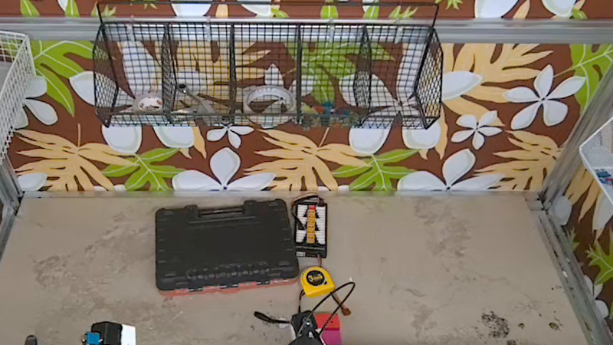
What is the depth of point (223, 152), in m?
1.18
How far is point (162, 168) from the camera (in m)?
1.22
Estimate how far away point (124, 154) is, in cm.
119.0
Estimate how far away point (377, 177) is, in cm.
124.0
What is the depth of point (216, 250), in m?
1.08
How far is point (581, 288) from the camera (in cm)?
113.1
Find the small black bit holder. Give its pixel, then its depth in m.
(309, 213), 1.168 m
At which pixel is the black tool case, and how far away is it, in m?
(249, 247), 1.092 m
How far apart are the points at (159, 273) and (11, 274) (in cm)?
30.8
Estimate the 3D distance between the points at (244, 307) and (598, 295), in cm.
70.4
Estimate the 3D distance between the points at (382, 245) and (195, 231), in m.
0.38
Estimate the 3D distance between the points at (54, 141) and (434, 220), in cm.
81.2
